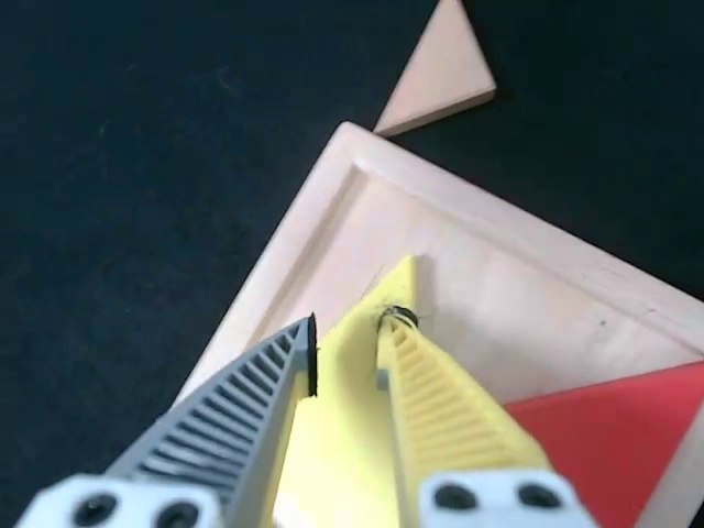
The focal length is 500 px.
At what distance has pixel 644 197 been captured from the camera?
0.120 m

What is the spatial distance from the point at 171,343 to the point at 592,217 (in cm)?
11.5

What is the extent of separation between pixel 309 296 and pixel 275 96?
5.8 centimetres

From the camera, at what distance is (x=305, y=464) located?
0.132 meters

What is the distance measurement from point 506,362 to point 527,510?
56mm

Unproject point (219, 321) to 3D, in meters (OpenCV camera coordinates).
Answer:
(-0.033, 0.018, 0.139)

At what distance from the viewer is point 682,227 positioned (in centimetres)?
11.8

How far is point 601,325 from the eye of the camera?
0.119m

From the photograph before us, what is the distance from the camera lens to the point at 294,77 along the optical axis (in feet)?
0.464

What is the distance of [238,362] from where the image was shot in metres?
0.105

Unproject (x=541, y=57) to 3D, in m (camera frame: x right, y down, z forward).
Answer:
(0.052, -0.051, 0.129)

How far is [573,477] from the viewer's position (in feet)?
0.384

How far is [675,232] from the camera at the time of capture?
0.119 meters

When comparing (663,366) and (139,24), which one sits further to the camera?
(139,24)

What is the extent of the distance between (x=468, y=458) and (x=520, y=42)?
0.104 m

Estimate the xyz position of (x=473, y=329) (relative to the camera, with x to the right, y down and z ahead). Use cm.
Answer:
(3.3, 1.8, 12.5)

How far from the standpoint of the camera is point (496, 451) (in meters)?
0.085

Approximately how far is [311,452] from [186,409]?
5.0 centimetres

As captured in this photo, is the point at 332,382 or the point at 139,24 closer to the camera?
the point at 332,382

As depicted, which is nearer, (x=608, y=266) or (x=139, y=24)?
(x=608, y=266)
